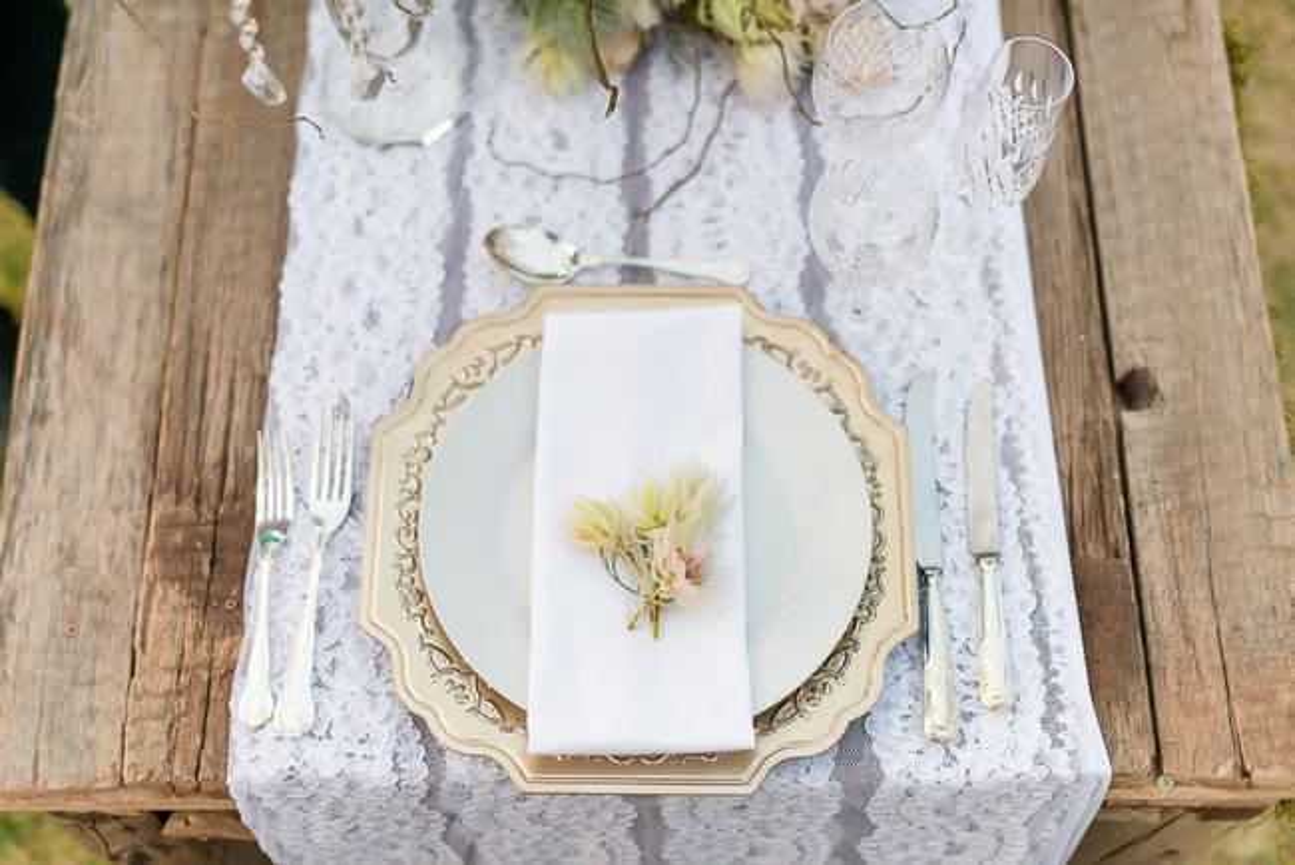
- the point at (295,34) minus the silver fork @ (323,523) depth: 17 cm
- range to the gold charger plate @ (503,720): 91 cm
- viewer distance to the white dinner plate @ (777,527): 95 cm
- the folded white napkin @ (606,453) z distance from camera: 96 cm
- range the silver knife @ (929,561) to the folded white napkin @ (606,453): 20 cm
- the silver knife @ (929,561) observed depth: 96 cm
